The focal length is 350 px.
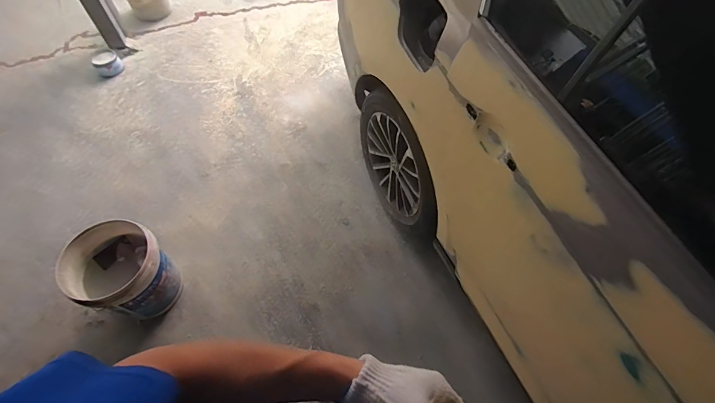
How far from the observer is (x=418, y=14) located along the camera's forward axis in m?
1.057

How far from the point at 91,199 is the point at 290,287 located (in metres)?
1.119

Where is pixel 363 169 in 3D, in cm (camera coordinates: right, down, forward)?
(3.3, -16.8, 183.7)

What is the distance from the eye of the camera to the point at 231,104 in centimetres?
211.4

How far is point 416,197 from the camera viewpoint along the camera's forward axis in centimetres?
137.7

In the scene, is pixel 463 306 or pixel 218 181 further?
pixel 218 181

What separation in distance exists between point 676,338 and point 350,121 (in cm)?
166.4

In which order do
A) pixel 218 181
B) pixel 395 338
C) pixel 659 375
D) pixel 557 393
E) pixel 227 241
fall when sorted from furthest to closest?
pixel 218 181 > pixel 227 241 > pixel 395 338 > pixel 557 393 > pixel 659 375

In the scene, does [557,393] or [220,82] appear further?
[220,82]

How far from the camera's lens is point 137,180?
1819 millimetres

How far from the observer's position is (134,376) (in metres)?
0.314

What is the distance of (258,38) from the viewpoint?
2445 millimetres

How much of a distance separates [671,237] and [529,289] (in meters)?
0.443

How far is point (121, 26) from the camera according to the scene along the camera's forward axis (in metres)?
2.232

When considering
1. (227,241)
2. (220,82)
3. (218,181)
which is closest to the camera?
(227,241)

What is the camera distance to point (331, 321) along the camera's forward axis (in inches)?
58.47

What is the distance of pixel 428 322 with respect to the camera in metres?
1.467

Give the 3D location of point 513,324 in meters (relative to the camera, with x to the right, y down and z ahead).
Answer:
(0.465, 0.367, 1.048)

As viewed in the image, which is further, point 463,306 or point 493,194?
point 463,306

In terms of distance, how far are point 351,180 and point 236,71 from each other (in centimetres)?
114.7

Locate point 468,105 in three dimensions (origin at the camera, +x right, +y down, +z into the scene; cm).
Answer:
(28.1, -24.3, 88.6)

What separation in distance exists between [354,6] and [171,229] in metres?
1.293

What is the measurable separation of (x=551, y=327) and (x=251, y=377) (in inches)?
33.98
